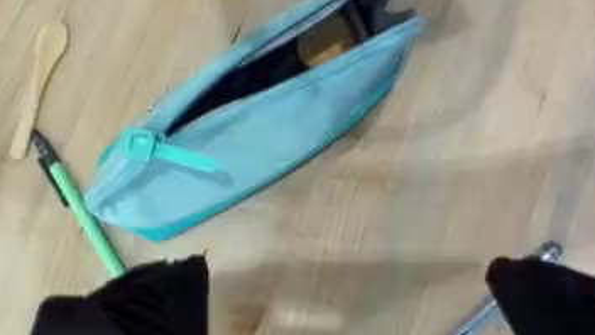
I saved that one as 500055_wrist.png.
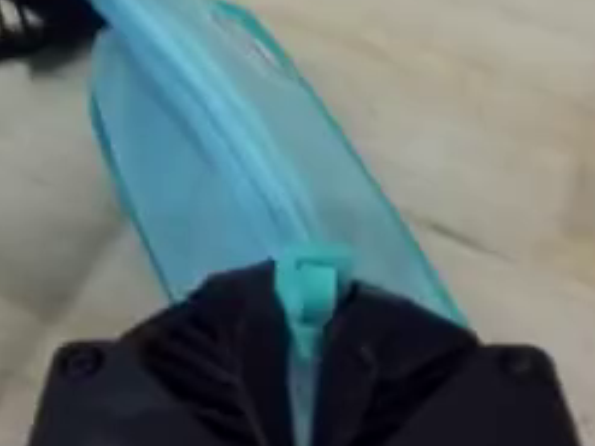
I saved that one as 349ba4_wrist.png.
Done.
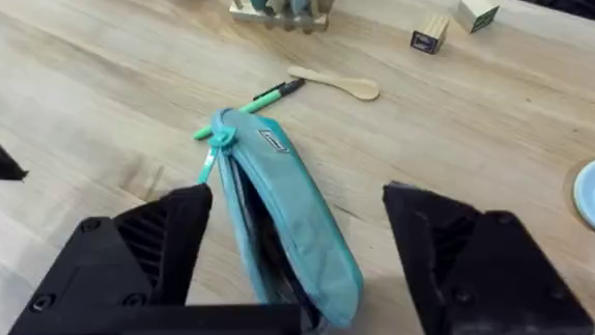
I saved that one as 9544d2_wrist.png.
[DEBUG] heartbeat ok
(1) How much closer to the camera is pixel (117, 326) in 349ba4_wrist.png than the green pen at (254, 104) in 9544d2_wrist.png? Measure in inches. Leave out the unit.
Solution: 4.3
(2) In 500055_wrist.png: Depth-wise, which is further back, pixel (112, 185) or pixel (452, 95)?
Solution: pixel (452, 95)
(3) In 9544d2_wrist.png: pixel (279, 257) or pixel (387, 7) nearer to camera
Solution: pixel (279, 257)
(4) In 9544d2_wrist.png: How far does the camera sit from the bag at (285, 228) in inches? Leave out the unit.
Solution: 12.2
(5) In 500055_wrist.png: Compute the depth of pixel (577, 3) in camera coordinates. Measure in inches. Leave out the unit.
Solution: 17.6
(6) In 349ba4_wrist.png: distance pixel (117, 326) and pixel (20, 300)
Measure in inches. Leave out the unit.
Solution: 1.6
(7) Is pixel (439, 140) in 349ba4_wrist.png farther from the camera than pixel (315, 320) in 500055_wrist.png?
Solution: no
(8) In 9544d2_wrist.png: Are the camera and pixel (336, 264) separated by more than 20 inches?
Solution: no
